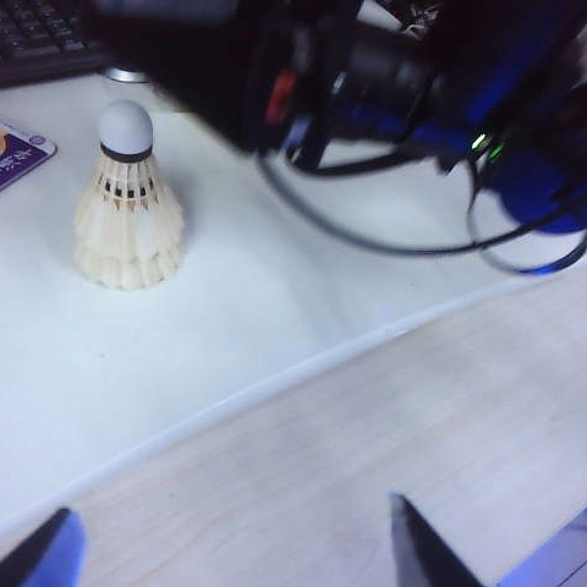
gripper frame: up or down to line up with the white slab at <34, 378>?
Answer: down
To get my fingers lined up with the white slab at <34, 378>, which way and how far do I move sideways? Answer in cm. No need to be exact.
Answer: 13cm left
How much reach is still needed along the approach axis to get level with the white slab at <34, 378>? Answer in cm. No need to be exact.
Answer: ~17cm
